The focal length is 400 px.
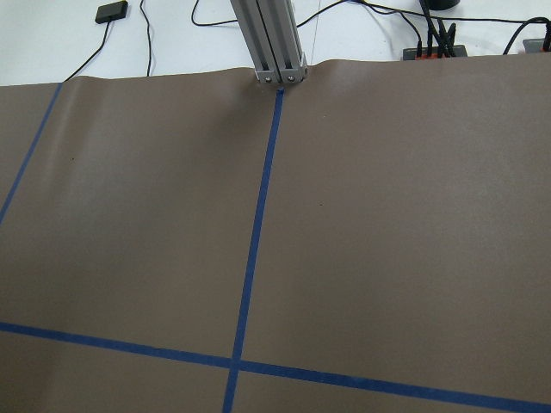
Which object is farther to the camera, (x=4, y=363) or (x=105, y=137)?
(x=105, y=137)

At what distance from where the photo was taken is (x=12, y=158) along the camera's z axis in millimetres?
629

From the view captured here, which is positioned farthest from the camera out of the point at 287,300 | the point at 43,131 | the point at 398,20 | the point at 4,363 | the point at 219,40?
the point at 219,40

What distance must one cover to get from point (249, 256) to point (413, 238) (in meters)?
0.18

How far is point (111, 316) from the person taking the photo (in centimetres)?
47.1

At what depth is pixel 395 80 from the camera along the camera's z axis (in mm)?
516

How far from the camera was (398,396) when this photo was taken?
36.7 centimetres

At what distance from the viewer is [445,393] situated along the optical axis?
1.178 feet

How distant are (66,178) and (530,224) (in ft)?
1.96

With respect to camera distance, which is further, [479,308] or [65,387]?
[65,387]

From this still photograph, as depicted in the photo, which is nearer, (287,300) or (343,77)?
(287,300)

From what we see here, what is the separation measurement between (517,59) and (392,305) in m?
0.34

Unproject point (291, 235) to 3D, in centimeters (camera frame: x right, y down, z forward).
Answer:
(1.8, 3.5, 46.0)

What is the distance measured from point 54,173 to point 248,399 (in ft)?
1.43

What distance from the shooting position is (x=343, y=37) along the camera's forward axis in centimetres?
71.3

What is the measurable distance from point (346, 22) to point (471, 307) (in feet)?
1.82

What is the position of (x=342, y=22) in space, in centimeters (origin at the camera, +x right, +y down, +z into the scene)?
(12.2, -33.6, 73.0)

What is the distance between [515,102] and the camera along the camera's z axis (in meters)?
0.46

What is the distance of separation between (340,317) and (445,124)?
0.26 metres

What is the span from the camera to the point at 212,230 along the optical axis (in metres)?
0.49

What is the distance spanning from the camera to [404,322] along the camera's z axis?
0.39m

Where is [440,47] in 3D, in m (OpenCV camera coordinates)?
(0.245, -0.234, 0.590)

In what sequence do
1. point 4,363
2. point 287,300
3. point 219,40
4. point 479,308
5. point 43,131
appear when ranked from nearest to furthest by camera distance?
point 479,308 < point 287,300 < point 4,363 < point 43,131 < point 219,40
